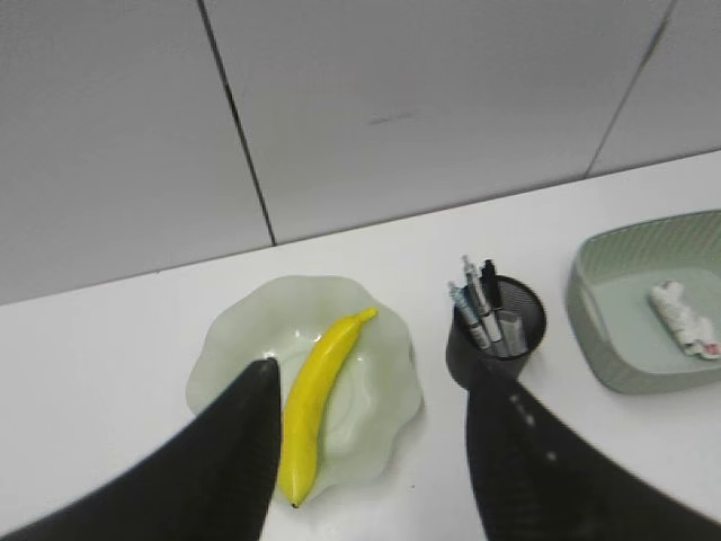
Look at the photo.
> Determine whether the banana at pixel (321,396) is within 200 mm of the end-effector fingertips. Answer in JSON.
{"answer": false}
